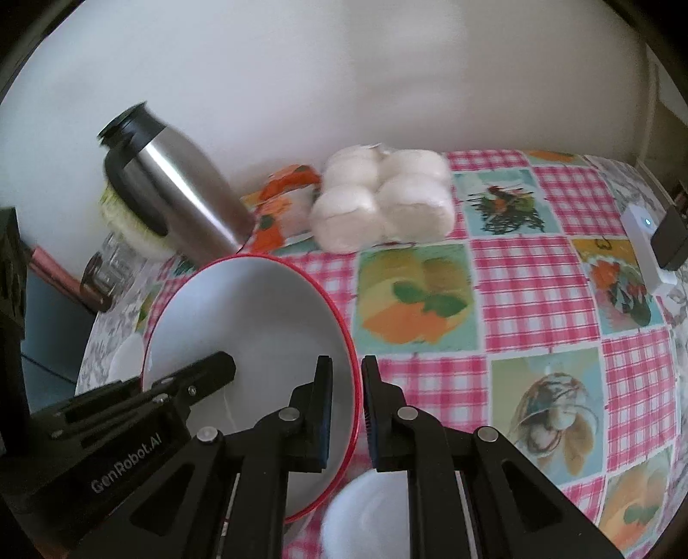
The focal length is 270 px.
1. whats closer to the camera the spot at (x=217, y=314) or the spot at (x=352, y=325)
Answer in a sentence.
Of the spot at (x=217, y=314) and the spot at (x=352, y=325), the one in front from the camera's view is the spot at (x=217, y=314).
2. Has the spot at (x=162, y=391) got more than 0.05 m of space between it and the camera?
yes
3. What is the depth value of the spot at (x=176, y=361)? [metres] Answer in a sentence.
In camera coordinates, the spot at (x=176, y=361) has a depth of 0.120 m.
